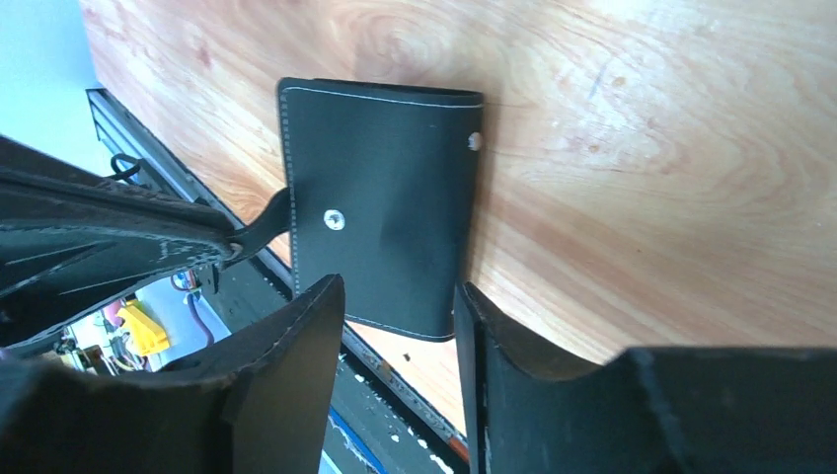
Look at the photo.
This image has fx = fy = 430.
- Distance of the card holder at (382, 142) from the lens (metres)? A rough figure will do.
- 0.15 m
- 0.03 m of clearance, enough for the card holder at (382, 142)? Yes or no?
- no
